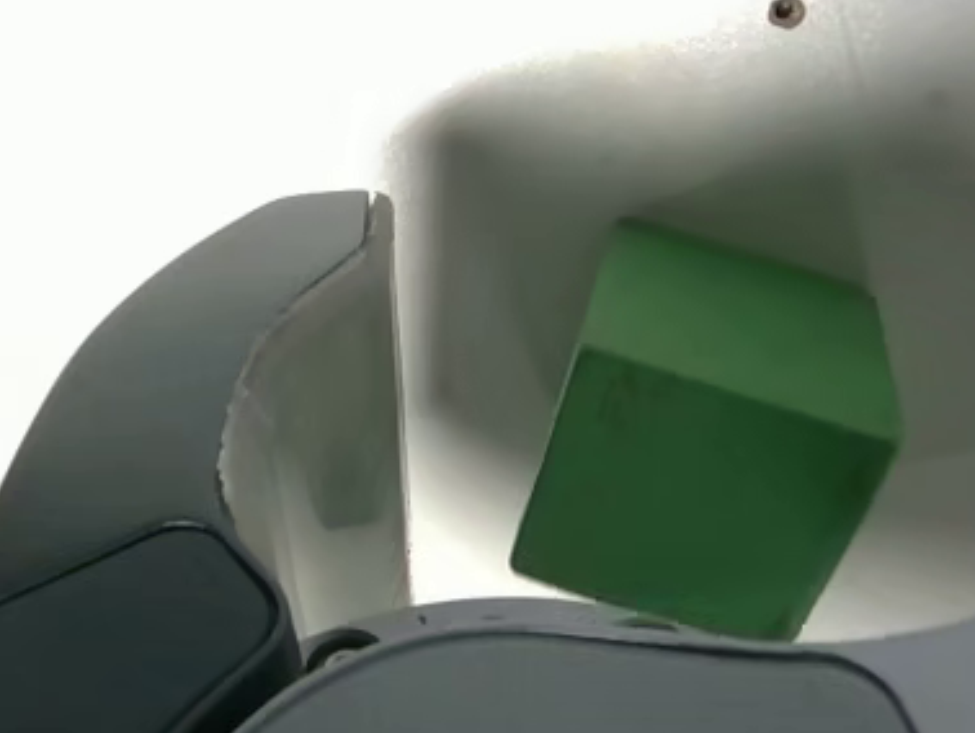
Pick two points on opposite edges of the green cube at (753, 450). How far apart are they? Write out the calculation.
Actual span ≈ 3.9 cm
Endpoints: (564, 392), (874, 488)
Apparent span = √((874 - 564)² + (488 - 392)²) = 325 px
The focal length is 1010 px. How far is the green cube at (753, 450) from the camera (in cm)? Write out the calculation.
Distance = focal length · actual span / apparent span = 1010 · 3.9 / 325 = 12.1 cm
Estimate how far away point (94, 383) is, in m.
0.089
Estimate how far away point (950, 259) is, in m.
0.143
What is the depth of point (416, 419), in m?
0.188
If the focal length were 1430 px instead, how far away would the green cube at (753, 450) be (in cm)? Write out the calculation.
Distance = focal length · actual span / apparent span = 1430 · 3.9 / 325 = 17.2 cm
